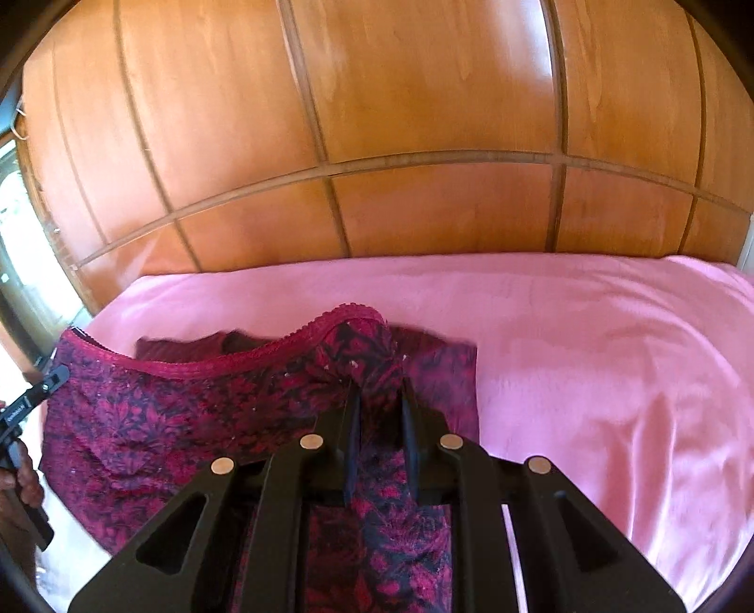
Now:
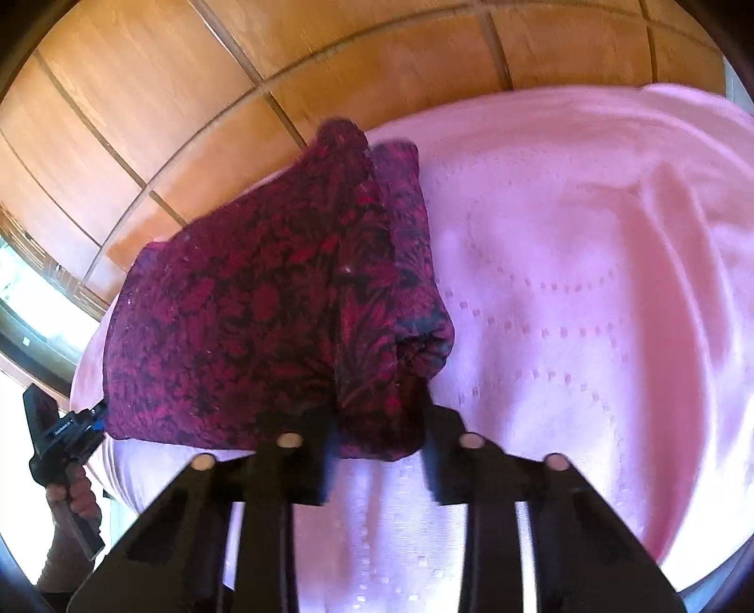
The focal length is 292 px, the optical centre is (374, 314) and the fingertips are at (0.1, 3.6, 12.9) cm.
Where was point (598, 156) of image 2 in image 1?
[612, 389]
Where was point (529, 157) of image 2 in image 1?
[562, 384]
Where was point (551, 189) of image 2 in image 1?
[570, 425]
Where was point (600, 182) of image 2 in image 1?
[606, 418]
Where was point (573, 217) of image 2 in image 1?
[579, 455]
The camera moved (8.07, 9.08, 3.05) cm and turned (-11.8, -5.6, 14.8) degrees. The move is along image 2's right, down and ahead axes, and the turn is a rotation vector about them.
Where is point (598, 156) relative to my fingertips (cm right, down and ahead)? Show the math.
In image 1: (612, 389)
Lens distortion: too large to triangulate
Estimated depth ≈ 15.6 cm
Right of the camera ≈ 18.1 cm
Down from the camera ≈ -12.8 cm
Offset = (right, down, depth) − fingertips = (18.1, -12.8, 15.6) − (0.1, 3.6, 12.9) = (18.0, -16.4, 2.7) cm
Would the fingertips close on that exact spot? no
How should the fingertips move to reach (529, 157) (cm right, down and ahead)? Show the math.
In image 1: (562, 384)
Lens distortion: too large to triangulate
Estimated depth ≈ 18.6 cm
Right of the camera ≈ 12.6 cm
Down from the camera ≈ -12.7 cm
Offset = (right, down, depth) − fingertips = (12.6, -12.7, 18.6) − (0.1, 3.6, 12.9) = (12.5, -16.3, 5.7) cm
Would the fingertips close on that exact spot? no
